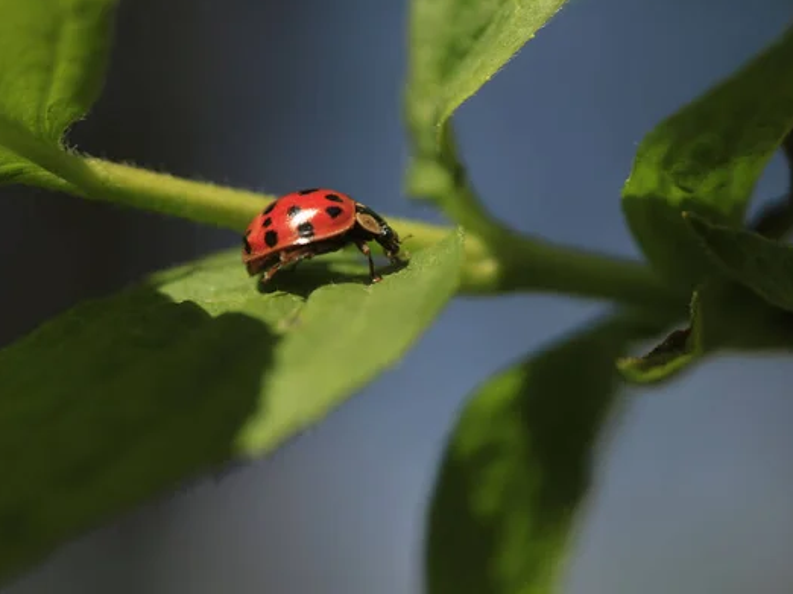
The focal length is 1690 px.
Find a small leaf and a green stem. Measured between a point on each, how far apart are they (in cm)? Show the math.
Small leaf: at (669, 350), depth ≈ 6.6 cm
Green stem: at (479, 254), depth ≈ 7.7 cm
Difference in the image plane ≈ 0.8 cm
Depth difference = 7.7 − 6.6 = 1.1 cm
Straight-line distance = √(difference in the image plane² + depth difference²) = √(0.8² + 1.1²) = 1.4 cm
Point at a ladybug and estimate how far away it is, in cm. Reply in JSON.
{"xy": [313, 231], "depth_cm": 7.8}
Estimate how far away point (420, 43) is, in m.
0.08
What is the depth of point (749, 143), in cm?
6.6
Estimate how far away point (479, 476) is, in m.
0.08
